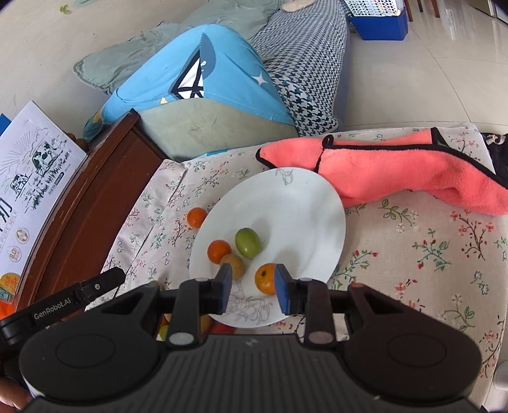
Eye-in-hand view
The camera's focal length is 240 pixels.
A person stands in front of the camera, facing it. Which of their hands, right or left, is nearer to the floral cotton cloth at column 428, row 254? left
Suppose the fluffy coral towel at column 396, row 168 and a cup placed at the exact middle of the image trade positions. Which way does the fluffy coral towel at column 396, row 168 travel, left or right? left
